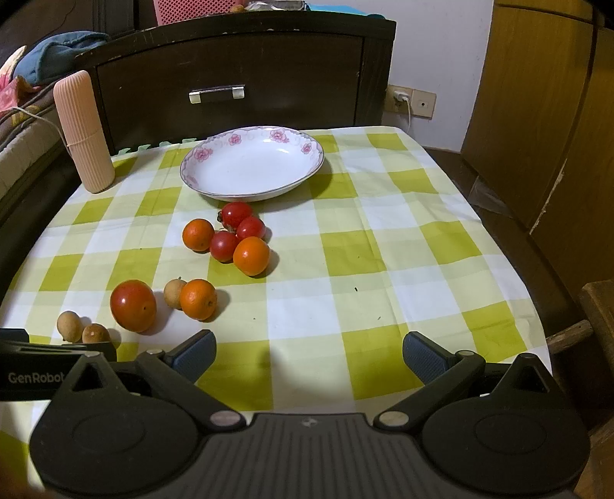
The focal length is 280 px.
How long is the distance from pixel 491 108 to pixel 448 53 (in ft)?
0.714

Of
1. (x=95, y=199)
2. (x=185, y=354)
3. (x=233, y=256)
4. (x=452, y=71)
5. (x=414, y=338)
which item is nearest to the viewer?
(x=185, y=354)

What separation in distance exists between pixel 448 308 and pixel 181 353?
21.9 centimetres

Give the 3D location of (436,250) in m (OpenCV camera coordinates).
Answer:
(0.134, 0.000, 0.277)

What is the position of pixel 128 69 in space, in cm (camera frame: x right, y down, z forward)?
(-29.7, -30.7, 34.0)

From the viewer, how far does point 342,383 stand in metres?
0.187

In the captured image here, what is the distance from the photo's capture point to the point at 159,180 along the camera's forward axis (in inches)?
14.44

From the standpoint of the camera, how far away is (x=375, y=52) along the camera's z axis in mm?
363

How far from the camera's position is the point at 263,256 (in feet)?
0.803

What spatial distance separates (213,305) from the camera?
0.216 metres

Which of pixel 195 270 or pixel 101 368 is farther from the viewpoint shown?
pixel 195 270

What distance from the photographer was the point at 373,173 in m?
0.373

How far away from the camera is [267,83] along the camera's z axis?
39.9cm

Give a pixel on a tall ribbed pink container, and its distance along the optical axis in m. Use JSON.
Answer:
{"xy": [84, 134], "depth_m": 0.278}

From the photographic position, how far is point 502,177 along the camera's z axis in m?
0.676

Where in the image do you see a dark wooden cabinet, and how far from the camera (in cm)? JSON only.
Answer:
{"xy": [245, 76], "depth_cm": 38.7}

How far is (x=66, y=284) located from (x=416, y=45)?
972 millimetres

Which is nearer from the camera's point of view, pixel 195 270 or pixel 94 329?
pixel 94 329

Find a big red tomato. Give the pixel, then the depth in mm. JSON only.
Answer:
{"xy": [133, 305], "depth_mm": 188}

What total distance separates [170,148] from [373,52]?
365mm
